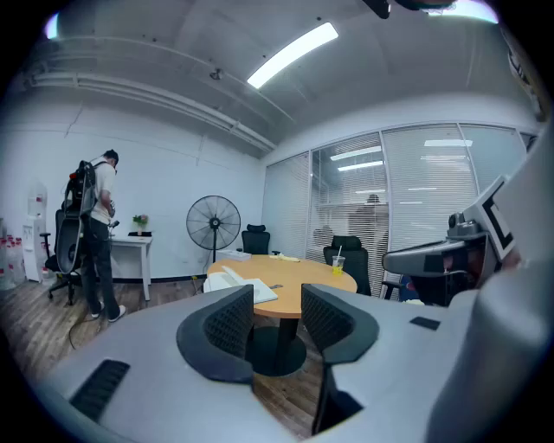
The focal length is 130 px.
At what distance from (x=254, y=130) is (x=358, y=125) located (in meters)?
2.112

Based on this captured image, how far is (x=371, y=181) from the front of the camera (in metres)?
1.345

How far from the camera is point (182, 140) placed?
68.27 inches

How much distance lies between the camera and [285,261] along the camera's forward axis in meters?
1.161

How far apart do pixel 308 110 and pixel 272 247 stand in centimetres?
276.5

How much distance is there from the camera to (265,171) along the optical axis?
2.755 m

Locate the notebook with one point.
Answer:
(238,281)

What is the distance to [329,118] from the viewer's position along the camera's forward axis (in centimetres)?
176.2

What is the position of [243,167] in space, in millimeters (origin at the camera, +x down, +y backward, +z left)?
(-1129, -2621, 720)

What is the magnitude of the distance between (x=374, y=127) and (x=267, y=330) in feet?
8.820

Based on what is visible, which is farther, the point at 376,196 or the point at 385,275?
the point at 376,196

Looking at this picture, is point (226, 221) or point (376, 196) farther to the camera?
point (226, 221)

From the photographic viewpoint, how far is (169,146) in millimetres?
1596

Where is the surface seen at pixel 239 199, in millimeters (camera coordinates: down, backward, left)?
(-420, -2540, 765)

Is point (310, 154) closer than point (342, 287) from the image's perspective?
No

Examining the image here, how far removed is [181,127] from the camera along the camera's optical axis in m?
1.681

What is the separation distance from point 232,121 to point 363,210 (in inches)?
94.71

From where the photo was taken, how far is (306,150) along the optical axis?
2.026 m
